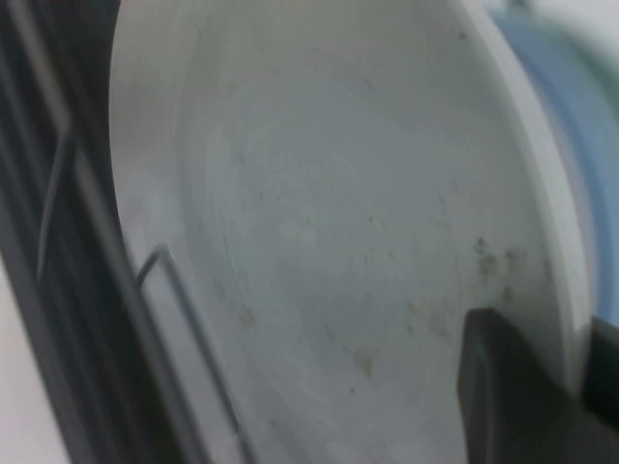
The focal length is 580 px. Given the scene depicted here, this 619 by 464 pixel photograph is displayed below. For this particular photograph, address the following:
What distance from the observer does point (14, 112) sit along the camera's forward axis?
266 millimetres

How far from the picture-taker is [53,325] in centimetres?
25.6

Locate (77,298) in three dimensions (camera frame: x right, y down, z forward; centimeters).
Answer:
(-9.7, 2.3, 25.6)

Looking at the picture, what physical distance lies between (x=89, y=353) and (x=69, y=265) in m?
0.040

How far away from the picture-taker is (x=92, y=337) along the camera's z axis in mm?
252

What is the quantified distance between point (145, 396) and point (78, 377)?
31mm

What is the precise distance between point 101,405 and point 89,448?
18 millimetres

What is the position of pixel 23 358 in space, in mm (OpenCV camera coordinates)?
(-123, 50, 261)

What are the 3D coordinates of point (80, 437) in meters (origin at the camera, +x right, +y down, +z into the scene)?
(-0.092, 0.081, 0.246)

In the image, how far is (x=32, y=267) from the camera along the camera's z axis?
26.1 cm

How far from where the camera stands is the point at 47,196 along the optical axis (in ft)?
0.856

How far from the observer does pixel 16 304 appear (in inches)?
10.53

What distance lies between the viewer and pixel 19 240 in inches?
10.36

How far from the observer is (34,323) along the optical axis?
26.1 cm

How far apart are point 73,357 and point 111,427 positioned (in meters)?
0.035

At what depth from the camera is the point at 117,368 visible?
247 mm
